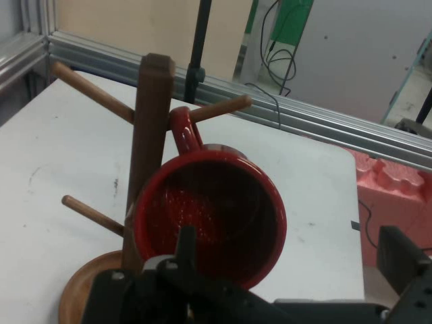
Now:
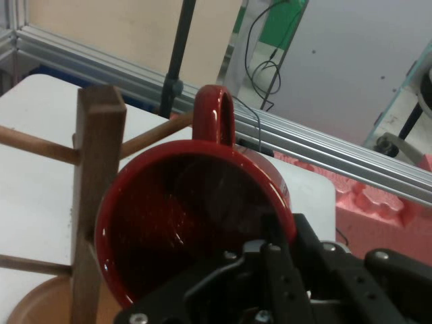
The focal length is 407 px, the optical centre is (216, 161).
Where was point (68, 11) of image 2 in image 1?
[93, 15]
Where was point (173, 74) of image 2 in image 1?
[195, 63]
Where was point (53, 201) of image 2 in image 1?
[98, 177]
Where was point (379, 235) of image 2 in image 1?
[401, 211]
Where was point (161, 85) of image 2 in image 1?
[183, 76]
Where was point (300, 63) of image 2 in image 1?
[313, 49]
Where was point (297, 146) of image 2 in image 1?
[315, 127]
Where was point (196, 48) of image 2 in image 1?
[214, 40]
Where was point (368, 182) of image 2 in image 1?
[387, 157]
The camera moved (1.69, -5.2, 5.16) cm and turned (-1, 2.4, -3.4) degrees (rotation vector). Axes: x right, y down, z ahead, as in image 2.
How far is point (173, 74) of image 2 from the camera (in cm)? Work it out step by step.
Same point in image 1: (195, 63)
Lens distortion: small
Without the rotation = (195, 63) rotated by (1, -2.4, 3.4) degrees = (184, 54)
Parallax in y = 54 - 74 = -20 px
Pixels from centre = 54 - 161 = -107 px
Depth = (focal length · move down - pixels from centre · move ahead) / parallax = (407 · (-5.2) - (-107) · 5.16) / (-20) = (-2116.4 - (-552.12)) / (-20) = -1564.28 / (-20) = 78.2 cm
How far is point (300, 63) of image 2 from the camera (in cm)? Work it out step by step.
Same point in image 1: (313, 49)
Lens distortion: small
Without the rotation = (313, 49) rotated by (1, -2.4, 3.4) degrees = (302, 48)
Parallax in y = 48 - 63 = -15 px
Pixels from centre = 48 - 161 = -113 px
Depth = (focal length · move down - pixels from centre · move ahead) / parallax = (407 · (-5.2) - (-113) · 5.16) / (-15) = (-2116.4 - (-583.08)) / (-15) = -1533.32 / (-15) = 102.2 cm
